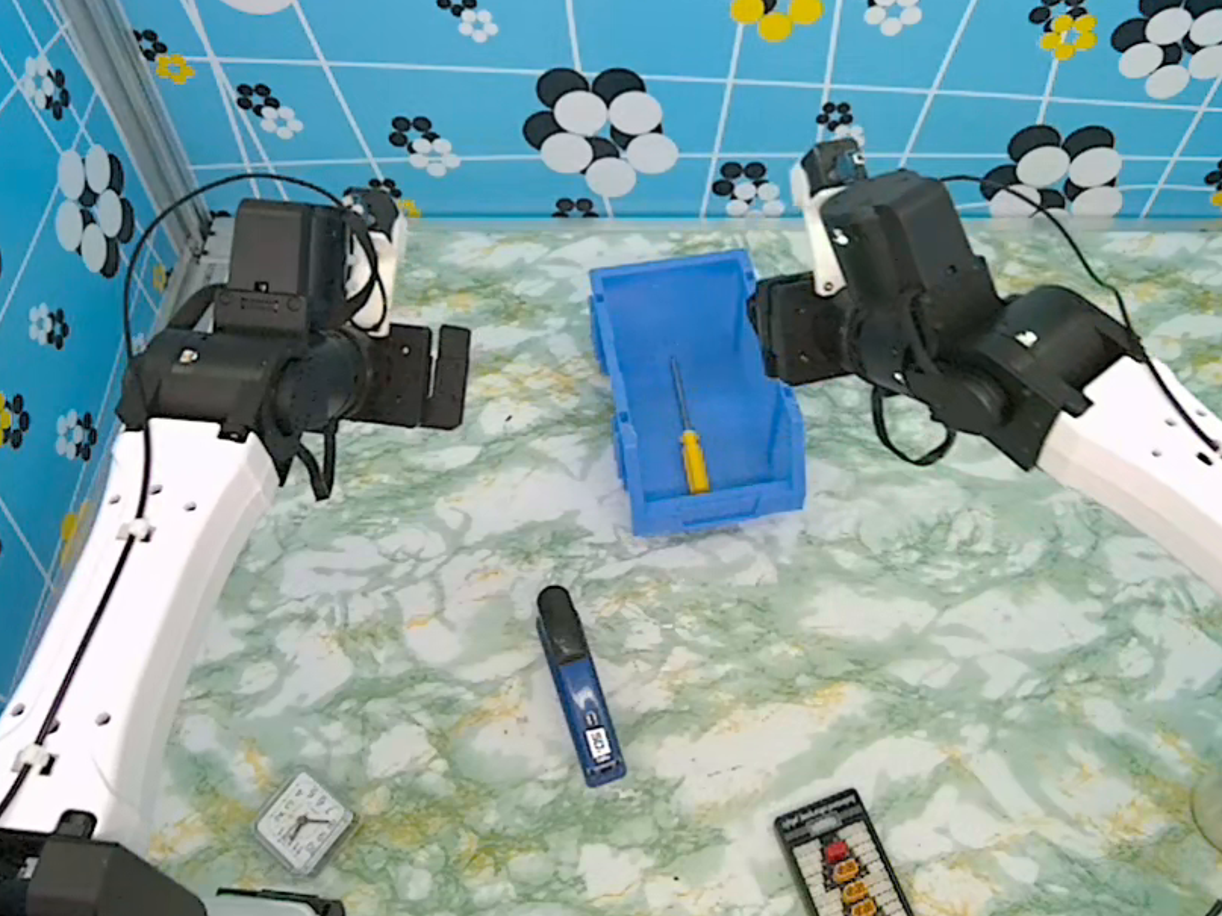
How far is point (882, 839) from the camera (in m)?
0.818
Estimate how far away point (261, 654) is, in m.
0.924
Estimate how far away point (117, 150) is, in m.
1.126
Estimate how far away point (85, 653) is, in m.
0.443
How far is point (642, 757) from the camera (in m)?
0.866
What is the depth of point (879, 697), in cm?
89.3
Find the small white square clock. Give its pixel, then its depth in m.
(303, 822), 0.815 m
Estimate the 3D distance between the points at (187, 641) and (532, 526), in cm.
52.7
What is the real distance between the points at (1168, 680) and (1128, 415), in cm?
50.4
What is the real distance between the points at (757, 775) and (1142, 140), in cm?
76.7
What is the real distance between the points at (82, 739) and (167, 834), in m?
0.494
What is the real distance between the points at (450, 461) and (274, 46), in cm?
44.0
